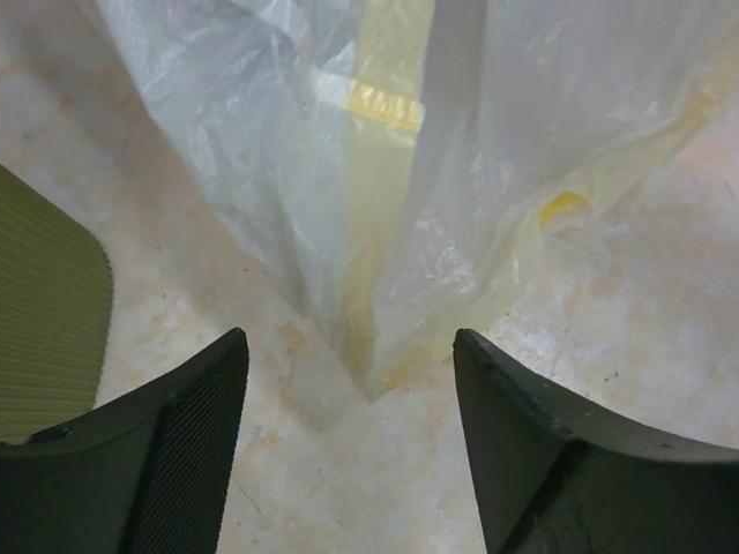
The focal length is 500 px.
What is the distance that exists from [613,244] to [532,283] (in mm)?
48

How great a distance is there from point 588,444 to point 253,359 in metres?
0.215

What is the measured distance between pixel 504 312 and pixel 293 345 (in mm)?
111

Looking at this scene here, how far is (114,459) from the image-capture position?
0.067 meters

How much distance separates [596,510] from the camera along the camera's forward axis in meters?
0.063

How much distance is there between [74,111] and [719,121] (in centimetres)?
38.8

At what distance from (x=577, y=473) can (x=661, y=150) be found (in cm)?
26.5

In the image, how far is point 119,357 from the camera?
267mm

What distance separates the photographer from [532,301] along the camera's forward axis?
26.2 cm

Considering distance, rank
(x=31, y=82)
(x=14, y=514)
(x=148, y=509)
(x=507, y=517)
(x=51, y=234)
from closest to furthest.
(x=14, y=514) → (x=148, y=509) → (x=507, y=517) → (x=51, y=234) → (x=31, y=82)

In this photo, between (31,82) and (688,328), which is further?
(31,82)

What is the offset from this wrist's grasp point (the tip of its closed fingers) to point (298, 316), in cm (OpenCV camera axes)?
(-3.3, 0.2, 11.9)

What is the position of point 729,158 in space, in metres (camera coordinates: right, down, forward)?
(0.196, -0.065, 0.277)

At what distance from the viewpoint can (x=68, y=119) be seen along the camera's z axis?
0.311 meters

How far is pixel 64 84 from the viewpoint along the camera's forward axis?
1.045ft

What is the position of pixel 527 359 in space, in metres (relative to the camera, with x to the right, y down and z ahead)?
(0.079, 0.042, 0.254)

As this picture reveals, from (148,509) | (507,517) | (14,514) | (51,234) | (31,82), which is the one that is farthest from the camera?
(31,82)

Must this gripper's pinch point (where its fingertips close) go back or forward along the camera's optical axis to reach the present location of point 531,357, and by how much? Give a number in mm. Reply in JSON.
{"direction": "forward", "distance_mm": 106}

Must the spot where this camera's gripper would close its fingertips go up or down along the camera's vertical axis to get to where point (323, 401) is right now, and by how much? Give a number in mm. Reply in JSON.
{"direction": "down", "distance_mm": 44}

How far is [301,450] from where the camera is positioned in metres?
0.249

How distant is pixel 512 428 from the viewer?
96mm

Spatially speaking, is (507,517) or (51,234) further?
(51,234)

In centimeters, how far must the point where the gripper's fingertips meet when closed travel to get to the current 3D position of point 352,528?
13.5

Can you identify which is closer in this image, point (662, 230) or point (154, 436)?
point (154, 436)

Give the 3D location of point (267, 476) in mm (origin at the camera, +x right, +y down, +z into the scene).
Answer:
(-51, 99, 246)

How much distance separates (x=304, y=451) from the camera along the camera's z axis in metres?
0.249

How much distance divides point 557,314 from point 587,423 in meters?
0.187
